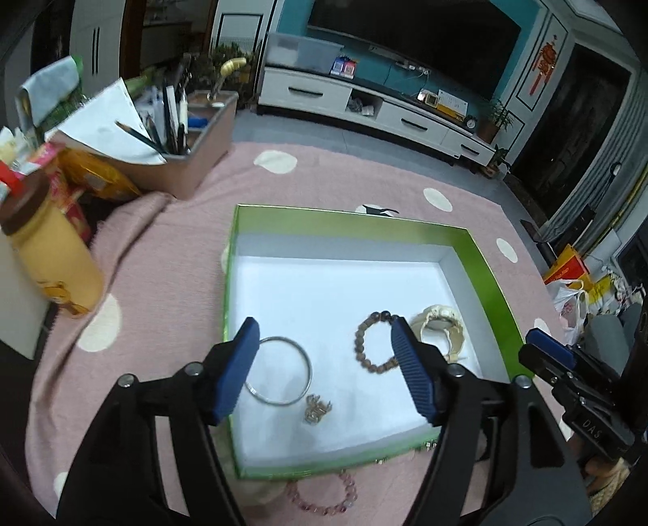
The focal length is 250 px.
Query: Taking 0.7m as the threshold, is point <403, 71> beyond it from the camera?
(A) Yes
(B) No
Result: (A)
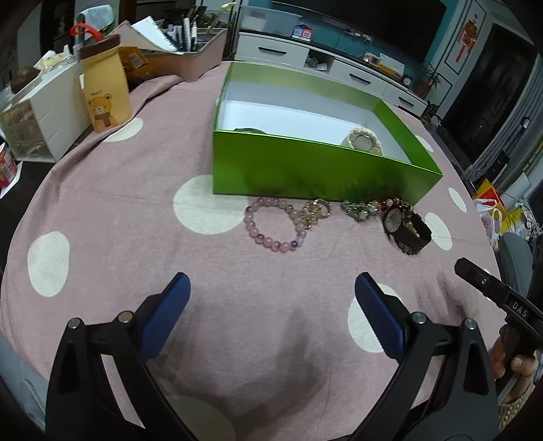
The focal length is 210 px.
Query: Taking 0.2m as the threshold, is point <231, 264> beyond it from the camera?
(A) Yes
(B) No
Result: (B)
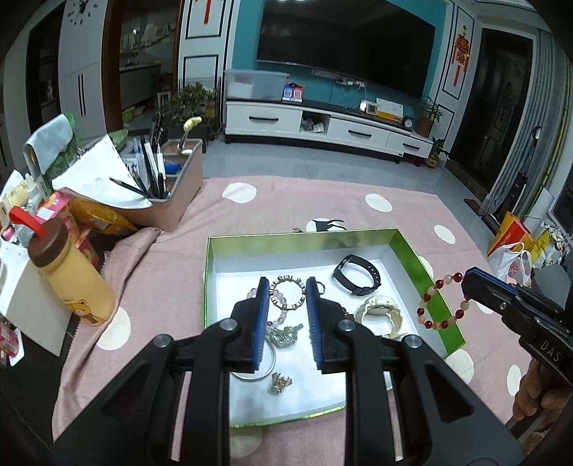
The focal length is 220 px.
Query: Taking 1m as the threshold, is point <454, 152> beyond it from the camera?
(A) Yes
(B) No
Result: (A)
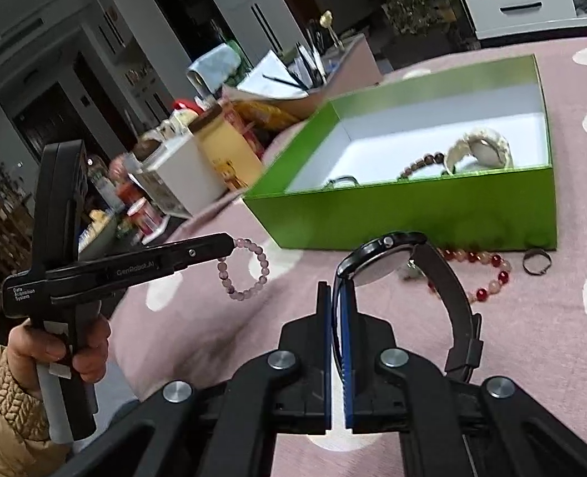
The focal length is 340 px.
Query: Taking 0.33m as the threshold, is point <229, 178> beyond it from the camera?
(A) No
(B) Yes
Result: (B)
